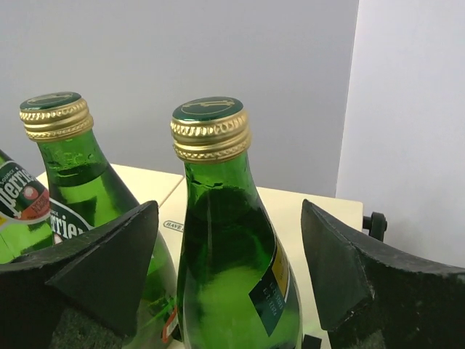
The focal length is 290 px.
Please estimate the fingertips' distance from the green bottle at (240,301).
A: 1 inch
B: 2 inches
B
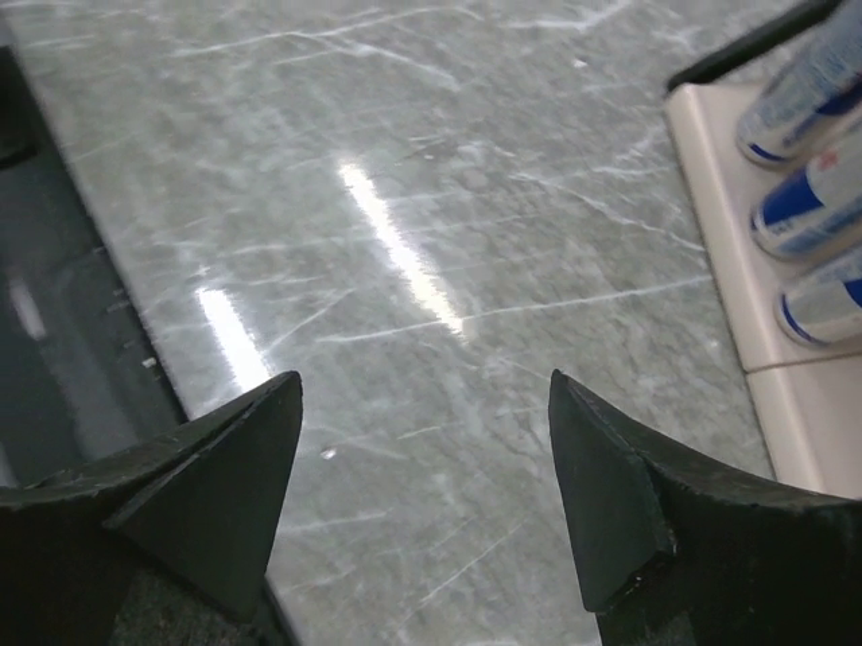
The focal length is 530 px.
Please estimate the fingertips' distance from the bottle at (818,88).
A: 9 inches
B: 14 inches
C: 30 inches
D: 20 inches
B
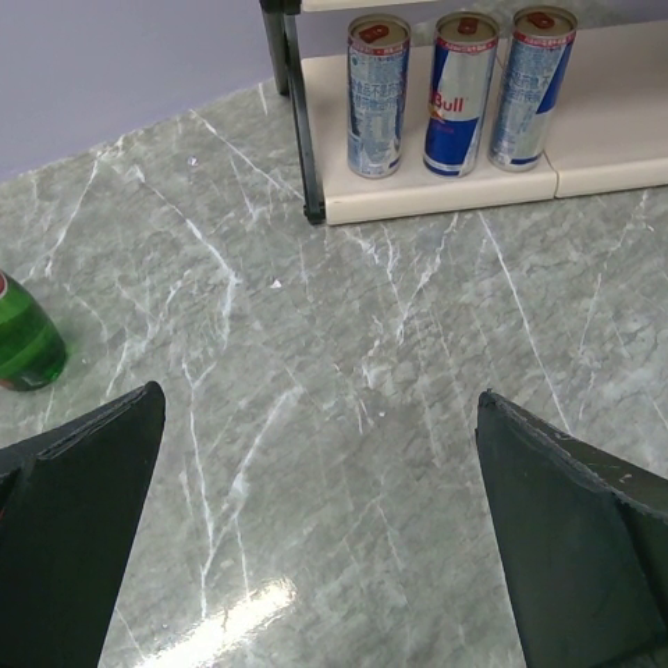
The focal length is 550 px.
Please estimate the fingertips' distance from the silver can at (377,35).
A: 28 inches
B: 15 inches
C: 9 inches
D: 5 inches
B
